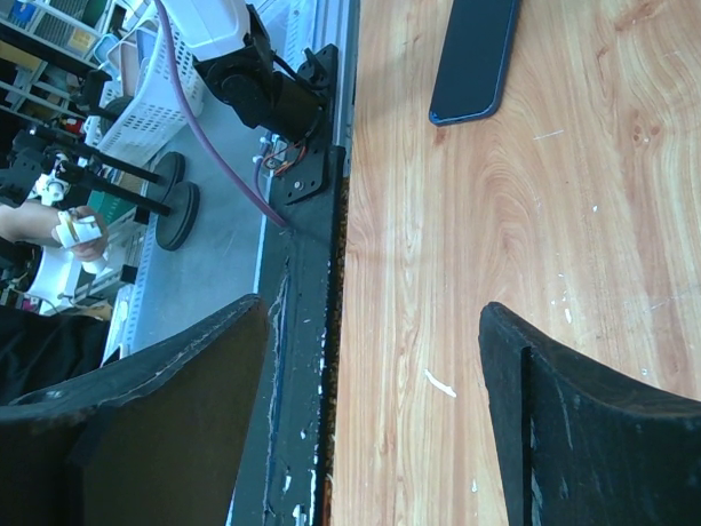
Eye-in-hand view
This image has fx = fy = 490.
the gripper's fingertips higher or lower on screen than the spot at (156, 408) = higher
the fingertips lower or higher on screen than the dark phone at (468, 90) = lower
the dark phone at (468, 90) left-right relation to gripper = right
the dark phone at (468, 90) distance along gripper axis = 28.4 centimetres
